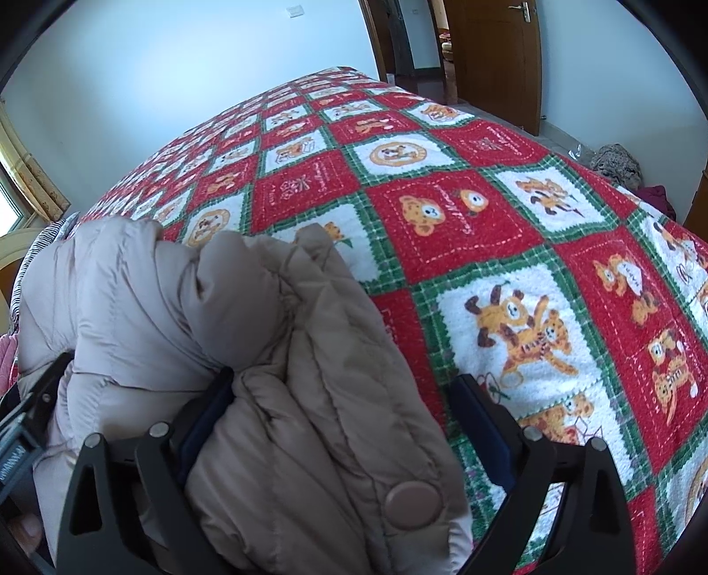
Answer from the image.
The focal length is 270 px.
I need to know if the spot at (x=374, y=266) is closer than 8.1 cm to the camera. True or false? false
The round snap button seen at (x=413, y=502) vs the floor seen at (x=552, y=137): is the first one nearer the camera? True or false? true
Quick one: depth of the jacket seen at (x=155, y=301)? It's about 8.1 cm away.
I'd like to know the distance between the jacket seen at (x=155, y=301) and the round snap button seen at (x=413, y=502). The distance is about 10.7 cm.
